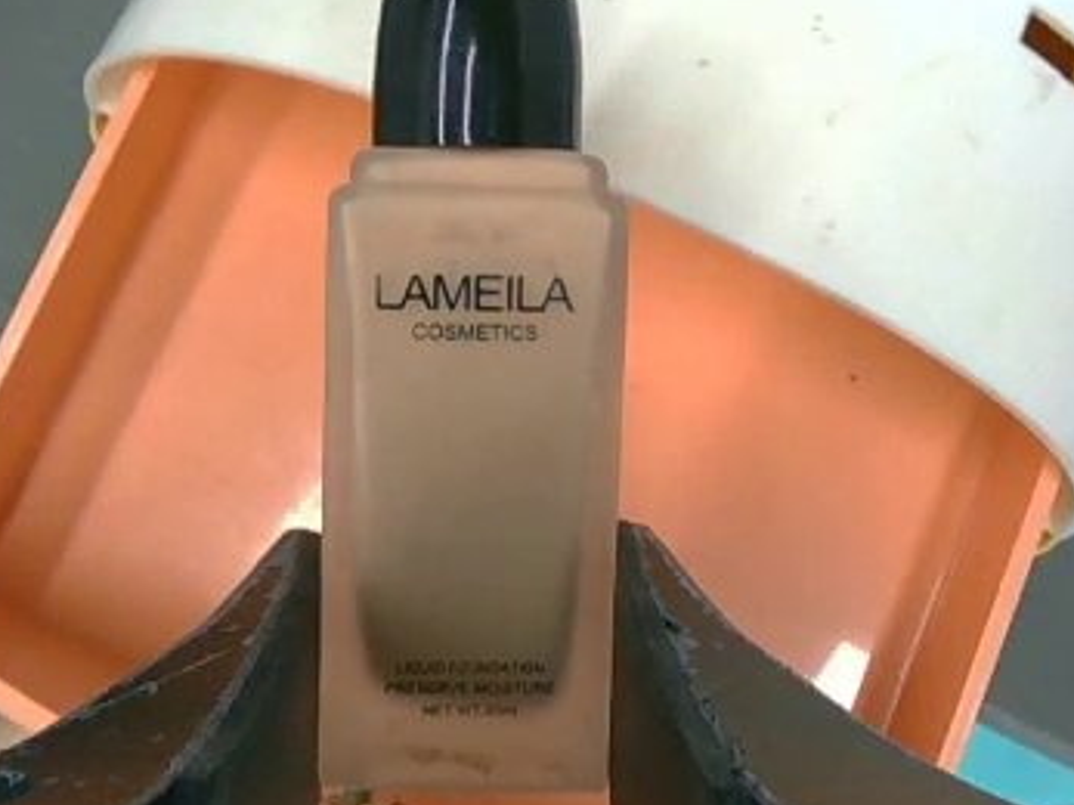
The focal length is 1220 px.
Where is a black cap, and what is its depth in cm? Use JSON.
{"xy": [481, 29], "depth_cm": 13.0}
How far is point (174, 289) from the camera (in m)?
0.245
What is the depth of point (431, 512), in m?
0.126
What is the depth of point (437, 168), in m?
0.124
